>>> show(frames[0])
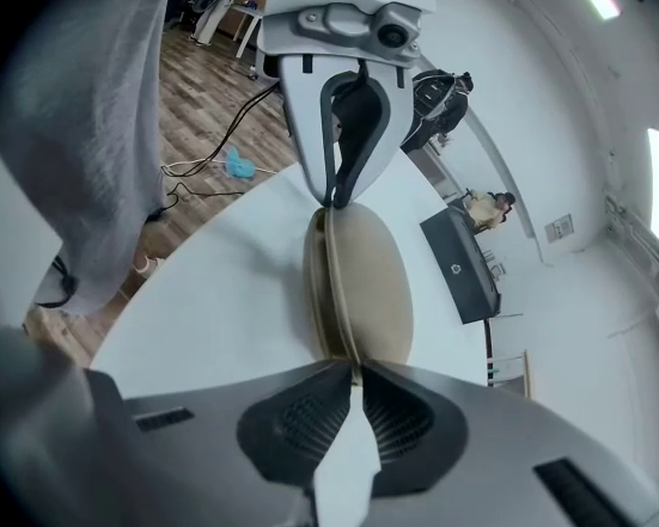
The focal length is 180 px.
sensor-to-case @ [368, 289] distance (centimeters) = 12.8
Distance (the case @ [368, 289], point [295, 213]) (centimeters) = 11.5
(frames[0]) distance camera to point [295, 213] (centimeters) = 19.0
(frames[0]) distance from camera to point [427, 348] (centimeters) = 22.8
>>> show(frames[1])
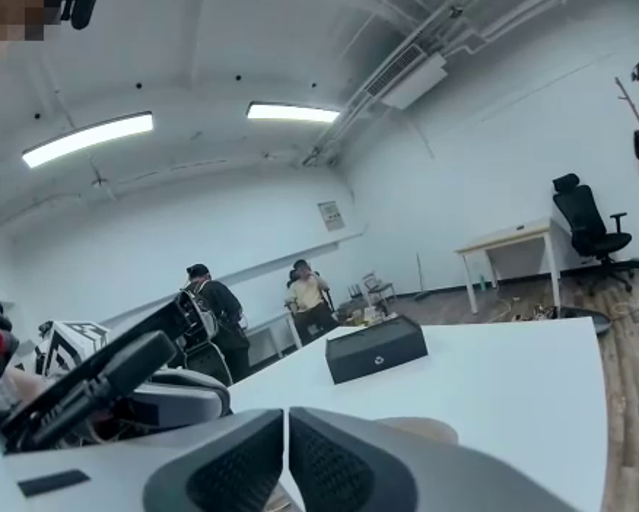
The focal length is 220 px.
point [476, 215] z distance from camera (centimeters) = 283.9
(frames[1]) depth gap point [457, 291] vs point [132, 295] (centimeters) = 109.0
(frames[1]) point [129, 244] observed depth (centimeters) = 227.9
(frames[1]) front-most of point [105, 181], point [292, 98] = point [105, 181]
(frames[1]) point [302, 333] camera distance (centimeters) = 290.6
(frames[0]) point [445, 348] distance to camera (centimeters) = 25.4
